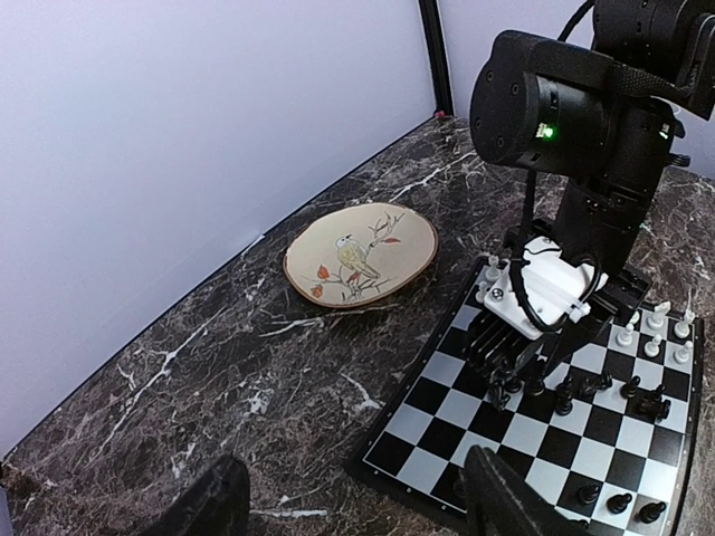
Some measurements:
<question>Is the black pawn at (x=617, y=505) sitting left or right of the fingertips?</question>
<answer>Right!</answer>
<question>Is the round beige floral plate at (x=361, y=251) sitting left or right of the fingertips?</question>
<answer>Right!</answer>
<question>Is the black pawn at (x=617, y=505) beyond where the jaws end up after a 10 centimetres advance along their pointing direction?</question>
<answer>No.</answer>
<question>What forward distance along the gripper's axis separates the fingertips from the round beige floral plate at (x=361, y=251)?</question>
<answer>About 410 millimetres, forward only.</answer>
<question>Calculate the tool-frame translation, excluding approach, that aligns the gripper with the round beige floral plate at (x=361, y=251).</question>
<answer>Move the gripper 12 millimetres to the right and 97 millimetres down.</answer>
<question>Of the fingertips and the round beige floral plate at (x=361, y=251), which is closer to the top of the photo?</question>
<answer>The round beige floral plate at (x=361, y=251) is closer to the top edge than the fingertips.</answer>
